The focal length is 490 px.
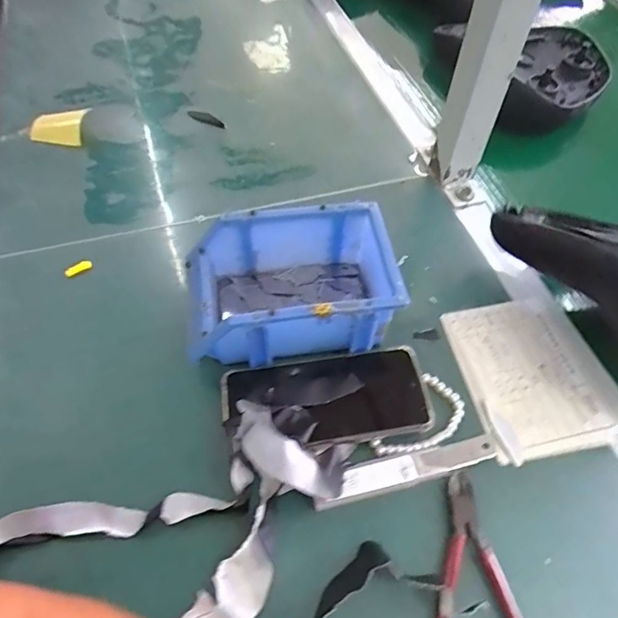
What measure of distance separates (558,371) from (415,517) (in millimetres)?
195

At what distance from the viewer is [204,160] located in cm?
63.0

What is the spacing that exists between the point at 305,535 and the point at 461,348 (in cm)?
21.9

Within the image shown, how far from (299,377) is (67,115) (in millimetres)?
481

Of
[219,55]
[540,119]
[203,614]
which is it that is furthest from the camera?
[219,55]

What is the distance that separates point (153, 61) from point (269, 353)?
2.121 feet

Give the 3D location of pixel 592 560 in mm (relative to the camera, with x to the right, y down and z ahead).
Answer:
(218, 194, 363)

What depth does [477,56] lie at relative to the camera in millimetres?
470

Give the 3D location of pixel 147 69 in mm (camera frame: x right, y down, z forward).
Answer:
(-245, -362, 759)

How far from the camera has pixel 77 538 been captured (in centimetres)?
34.1

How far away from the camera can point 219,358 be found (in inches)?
16.47

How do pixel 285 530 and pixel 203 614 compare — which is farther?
pixel 285 530

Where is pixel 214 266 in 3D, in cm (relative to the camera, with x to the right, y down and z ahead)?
(-9.0, -4.1, 47.0)

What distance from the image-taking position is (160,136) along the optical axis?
0.66 m

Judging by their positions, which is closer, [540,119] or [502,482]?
[502,482]

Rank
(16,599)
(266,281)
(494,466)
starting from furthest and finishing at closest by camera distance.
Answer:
(266,281), (494,466), (16,599)

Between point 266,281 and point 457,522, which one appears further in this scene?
point 266,281

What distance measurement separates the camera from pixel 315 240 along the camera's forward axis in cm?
46.9

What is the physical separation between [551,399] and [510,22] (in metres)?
0.34

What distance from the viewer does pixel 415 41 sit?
1155 millimetres

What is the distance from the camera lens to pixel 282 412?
14.81 inches

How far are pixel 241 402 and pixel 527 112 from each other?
53.1cm

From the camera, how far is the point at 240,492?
35.0 centimetres
